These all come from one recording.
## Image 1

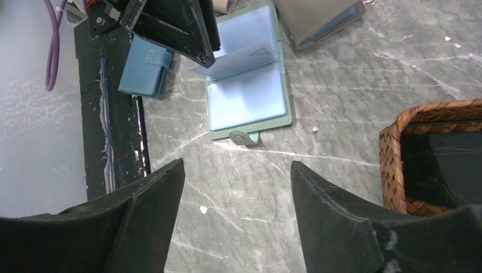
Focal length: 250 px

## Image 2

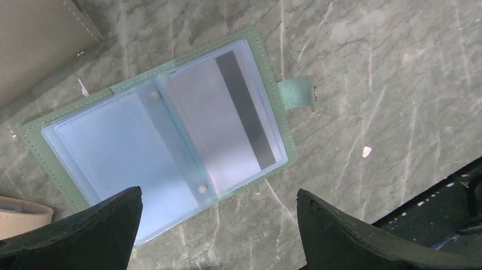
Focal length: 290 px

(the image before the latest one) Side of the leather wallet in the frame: right.
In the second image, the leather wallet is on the left.
